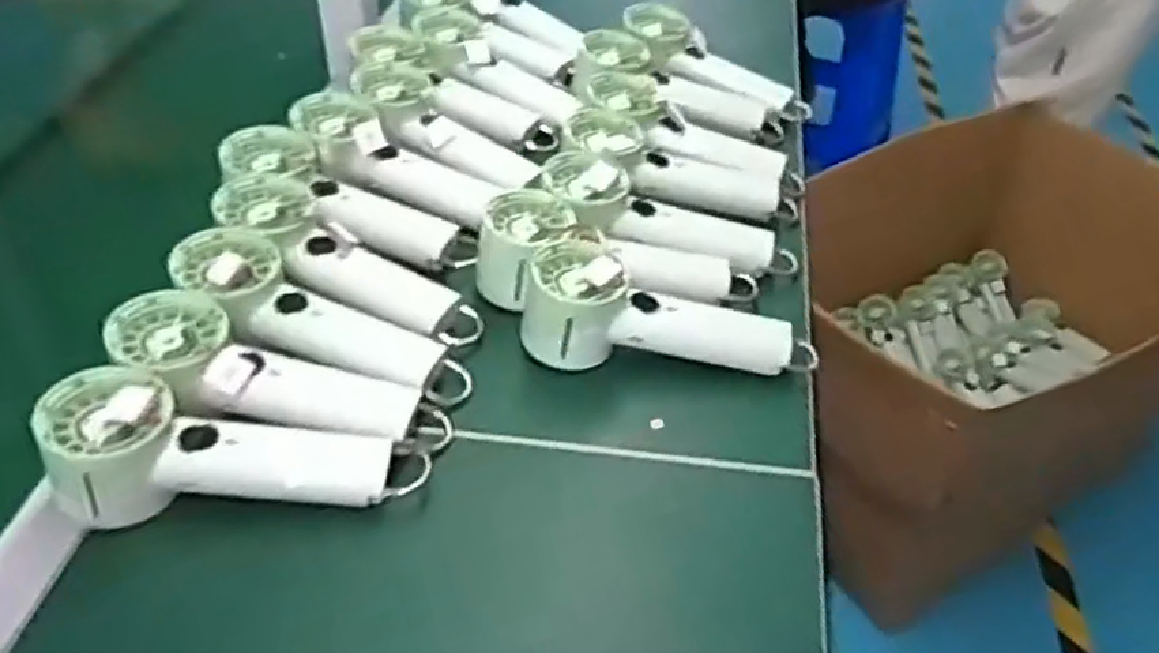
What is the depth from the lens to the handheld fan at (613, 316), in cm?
65.4
